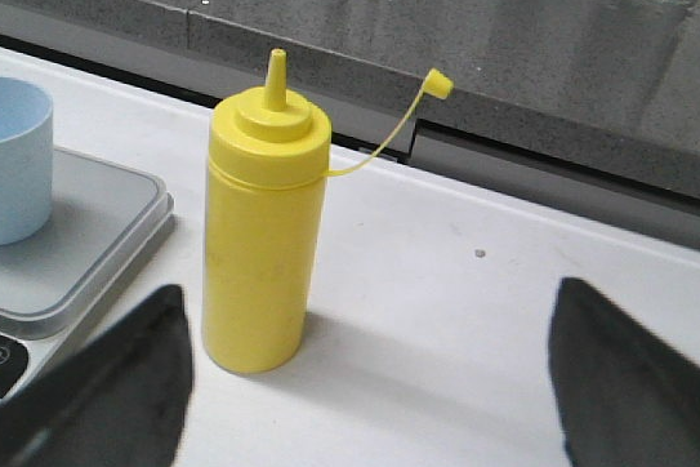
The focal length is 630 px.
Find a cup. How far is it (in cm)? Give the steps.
Location: (5, 111)
Endpoints: (7, 78), (7, 243)
Apparent span = 243 − 78 = 165 px
True span ≈ 9.8 cm
Depth = focal length × true span / apparent span = 630 × 9.8 / 165 = 37.4 cm
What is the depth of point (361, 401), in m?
0.382
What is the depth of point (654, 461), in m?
0.078
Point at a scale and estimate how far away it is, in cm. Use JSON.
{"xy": [36, 293], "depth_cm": 36.1}
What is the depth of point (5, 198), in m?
0.357
